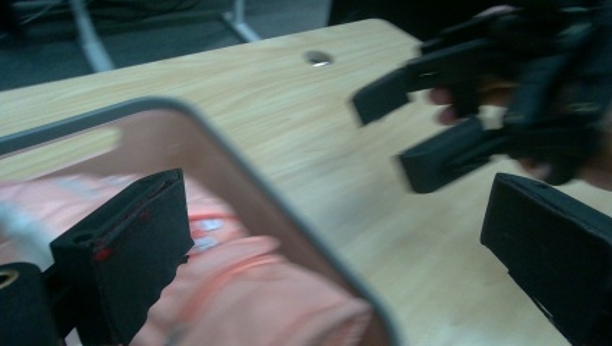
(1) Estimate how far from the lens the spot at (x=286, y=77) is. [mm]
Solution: ~470 mm
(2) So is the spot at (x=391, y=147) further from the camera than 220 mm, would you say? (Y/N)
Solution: Y
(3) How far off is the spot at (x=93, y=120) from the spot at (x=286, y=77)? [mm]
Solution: ~289 mm
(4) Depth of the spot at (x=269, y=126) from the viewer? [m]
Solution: ~0.391 m
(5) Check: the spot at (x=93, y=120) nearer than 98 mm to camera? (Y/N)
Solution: N
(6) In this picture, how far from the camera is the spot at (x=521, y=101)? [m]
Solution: ~0.129 m
